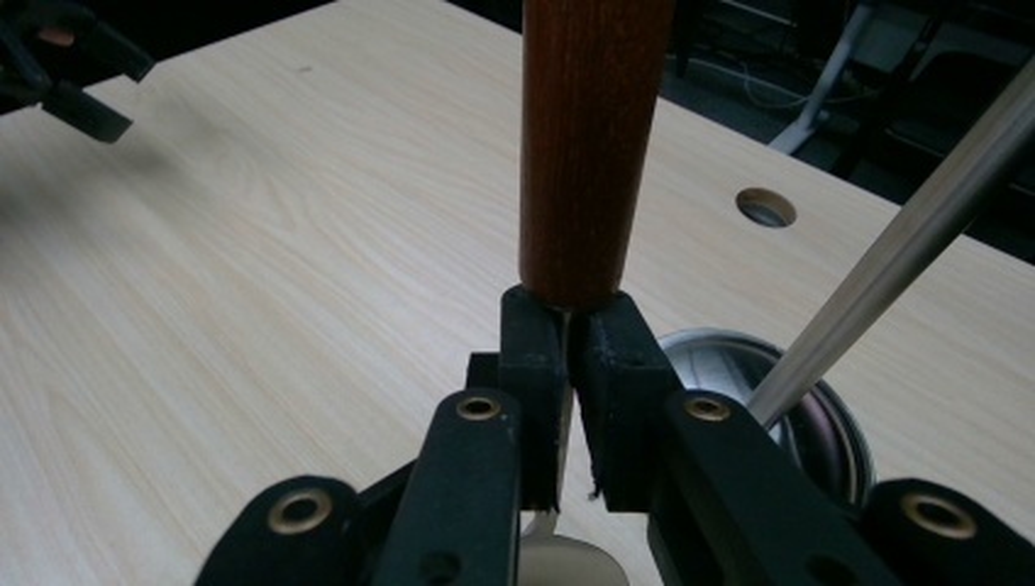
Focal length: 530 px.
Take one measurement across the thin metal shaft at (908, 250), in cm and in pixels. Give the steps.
Physical size ≈ 1.8 cm
Edges: (885, 231), (926, 266)
Size in the image = √((926 - 885)² + (266 - 231)²) = 54 px
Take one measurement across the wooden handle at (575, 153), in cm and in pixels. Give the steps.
Physical size ≈ 1.8 cm
Edges: (524, 152), (644, 155)
Size in the image = √((644 - 524)² + (155 - 152)²) = 120 px
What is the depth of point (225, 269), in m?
0.365
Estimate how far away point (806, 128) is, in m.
1.565
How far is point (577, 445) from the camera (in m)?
0.294
